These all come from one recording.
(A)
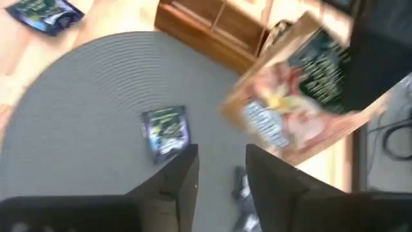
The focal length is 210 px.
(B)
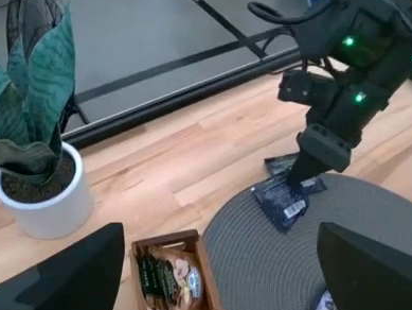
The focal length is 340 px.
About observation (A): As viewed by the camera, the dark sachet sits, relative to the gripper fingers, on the left.
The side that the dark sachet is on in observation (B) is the right.
